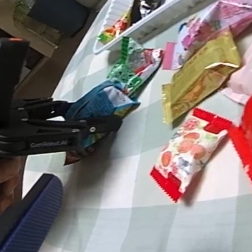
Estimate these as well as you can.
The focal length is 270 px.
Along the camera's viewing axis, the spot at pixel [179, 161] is 19.2 cm out.
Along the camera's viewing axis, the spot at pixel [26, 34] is 291.7 cm out.
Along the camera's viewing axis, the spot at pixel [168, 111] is 23.5 cm out.
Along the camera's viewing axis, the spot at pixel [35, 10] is 235.5 cm out.
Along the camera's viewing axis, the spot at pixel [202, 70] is 20.3 cm out.
